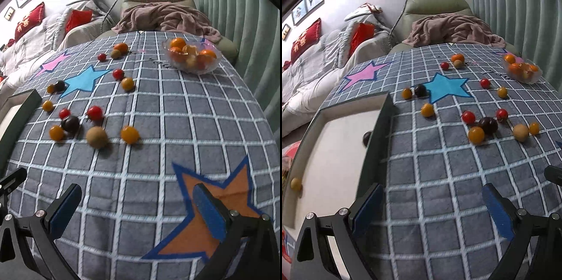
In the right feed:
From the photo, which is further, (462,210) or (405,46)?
(405,46)

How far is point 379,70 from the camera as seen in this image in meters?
0.41

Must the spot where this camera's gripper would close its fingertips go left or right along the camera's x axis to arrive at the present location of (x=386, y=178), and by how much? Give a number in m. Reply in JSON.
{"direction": "left", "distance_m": 0.056}

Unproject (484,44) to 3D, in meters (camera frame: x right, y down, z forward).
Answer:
(0.394, -0.646, 0.648)

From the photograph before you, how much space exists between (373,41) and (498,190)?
3.353ft

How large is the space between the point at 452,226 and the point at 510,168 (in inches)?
4.10

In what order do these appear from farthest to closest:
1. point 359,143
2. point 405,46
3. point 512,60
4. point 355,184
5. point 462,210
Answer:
point 405,46 → point 512,60 → point 359,143 → point 355,184 → point 462,210

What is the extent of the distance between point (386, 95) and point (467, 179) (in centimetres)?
18.4

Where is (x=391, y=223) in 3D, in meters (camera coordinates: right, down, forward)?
(-0.037, 0.095, 0.128)

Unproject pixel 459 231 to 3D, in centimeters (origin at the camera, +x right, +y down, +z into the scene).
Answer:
(3.8, 9.6, 11.2)

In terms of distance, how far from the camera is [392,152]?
0.18 m

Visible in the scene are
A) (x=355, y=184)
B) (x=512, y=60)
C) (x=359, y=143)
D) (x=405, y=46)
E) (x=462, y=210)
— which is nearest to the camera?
(x=462, y=210)

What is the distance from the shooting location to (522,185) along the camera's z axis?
124mm

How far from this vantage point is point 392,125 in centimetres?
21.8

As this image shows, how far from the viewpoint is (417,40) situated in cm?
69.7

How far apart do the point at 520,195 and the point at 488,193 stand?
77 millimetres

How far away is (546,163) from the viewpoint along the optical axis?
13.0 centimetres

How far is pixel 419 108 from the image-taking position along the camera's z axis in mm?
234

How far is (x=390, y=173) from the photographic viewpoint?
6.55 inches

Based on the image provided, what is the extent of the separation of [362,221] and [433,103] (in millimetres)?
214

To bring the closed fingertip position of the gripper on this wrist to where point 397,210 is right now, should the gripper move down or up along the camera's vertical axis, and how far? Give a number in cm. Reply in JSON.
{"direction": "down", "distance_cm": 3.9}

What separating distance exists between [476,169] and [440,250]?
0.345 ft

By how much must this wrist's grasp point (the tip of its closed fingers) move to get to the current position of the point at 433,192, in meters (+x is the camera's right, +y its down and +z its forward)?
(0.003, 0.018, 0.016)

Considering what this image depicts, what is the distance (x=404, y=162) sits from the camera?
173 mm

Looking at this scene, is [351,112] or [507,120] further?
[351,112]

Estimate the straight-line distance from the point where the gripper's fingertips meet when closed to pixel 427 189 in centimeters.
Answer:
2.5
